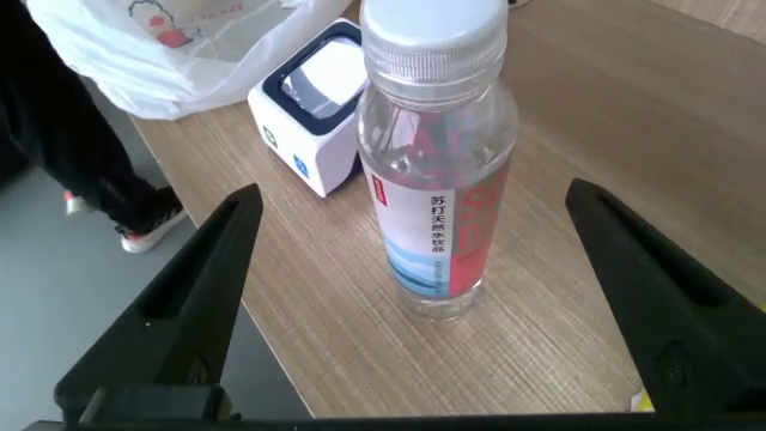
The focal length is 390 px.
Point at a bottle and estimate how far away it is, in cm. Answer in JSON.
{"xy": [437, 113], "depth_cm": 10.9}
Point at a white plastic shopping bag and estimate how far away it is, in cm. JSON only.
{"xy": [176, 55], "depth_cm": 32.7}
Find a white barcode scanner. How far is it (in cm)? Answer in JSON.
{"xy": [302, 101], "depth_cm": 28.7}
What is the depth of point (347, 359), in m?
0.247
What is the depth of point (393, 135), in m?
0.120
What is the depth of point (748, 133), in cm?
28.3
